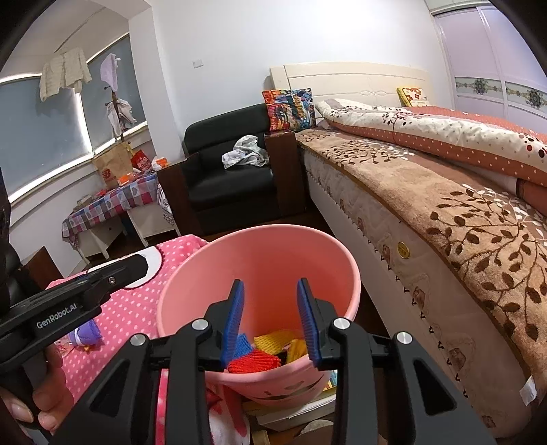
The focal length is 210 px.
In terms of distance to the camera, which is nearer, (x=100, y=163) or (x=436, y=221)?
(x=436, y=221)

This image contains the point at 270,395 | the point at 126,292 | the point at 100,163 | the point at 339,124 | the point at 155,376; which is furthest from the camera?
the point at 100,163

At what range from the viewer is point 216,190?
1.251 m

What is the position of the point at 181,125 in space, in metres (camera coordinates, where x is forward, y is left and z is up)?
(1.662, 0.845, 1.007)

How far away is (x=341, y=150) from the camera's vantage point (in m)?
0.728

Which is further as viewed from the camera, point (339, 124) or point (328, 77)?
point (328, 77)

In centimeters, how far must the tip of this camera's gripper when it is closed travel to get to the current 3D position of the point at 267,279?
20.4

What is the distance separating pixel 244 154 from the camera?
4.470 feet

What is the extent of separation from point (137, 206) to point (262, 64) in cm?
158.6

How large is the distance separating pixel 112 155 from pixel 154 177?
0.702 meters

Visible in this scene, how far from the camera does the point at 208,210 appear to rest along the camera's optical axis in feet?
4.309

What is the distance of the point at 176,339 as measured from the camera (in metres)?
0.068

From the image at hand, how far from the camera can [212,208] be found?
51.65 inches

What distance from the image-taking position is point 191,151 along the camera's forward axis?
1.606 meters

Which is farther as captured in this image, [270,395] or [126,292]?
[126,292]

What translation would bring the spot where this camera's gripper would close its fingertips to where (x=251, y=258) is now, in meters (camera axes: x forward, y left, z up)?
(0.188, 0.032, -0.003)

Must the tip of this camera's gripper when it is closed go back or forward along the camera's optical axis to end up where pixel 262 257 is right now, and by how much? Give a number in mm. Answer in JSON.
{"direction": "forward", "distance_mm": 187}

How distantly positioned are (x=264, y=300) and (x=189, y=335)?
0.289m

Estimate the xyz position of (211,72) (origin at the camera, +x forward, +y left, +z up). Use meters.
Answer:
(1.444, 0.546, 1.444)

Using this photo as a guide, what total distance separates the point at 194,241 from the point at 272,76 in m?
1.686

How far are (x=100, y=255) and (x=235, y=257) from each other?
210.7 cm

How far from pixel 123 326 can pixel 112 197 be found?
4.789 ft

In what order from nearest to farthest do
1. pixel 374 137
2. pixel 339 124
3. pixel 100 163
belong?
pixel 374 137, pixel 339 124, pixel 100 163

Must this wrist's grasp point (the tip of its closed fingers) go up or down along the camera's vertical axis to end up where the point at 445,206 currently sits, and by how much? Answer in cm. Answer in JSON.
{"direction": "up", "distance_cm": 8.2}

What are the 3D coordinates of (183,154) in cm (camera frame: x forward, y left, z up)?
(171.0, 81.0, 71.5)

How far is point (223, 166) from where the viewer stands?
4.930 feet

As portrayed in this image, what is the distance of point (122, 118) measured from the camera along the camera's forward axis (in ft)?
4.466
